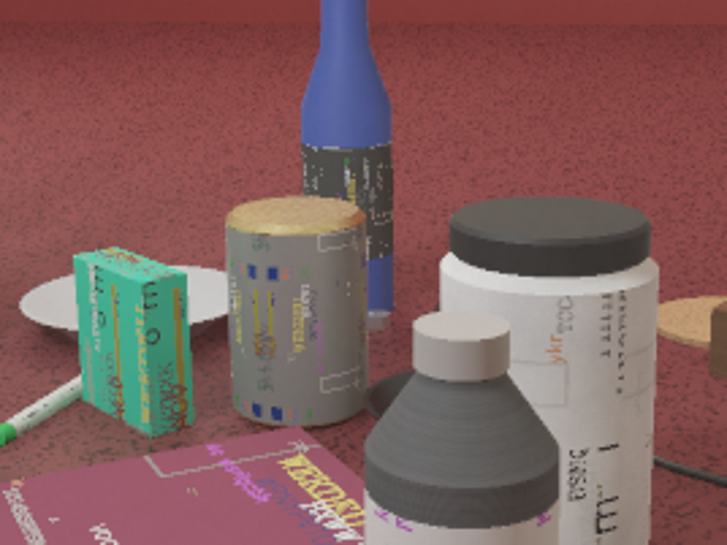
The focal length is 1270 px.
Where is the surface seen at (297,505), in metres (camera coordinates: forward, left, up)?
(0.528, 0.028, -0.096)

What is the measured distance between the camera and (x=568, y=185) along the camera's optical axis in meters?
1.25

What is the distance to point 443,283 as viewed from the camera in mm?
505

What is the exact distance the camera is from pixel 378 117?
2.675 ft

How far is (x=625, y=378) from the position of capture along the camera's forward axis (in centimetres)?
48.6

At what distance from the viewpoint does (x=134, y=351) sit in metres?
0.65

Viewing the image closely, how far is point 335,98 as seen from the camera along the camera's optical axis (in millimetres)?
807

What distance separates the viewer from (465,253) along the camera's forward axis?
19.27 inches

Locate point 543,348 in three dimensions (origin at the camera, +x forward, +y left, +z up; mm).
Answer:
(476, -66, -28)

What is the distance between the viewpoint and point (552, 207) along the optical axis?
0.52 metres

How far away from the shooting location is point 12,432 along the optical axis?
2.116ft
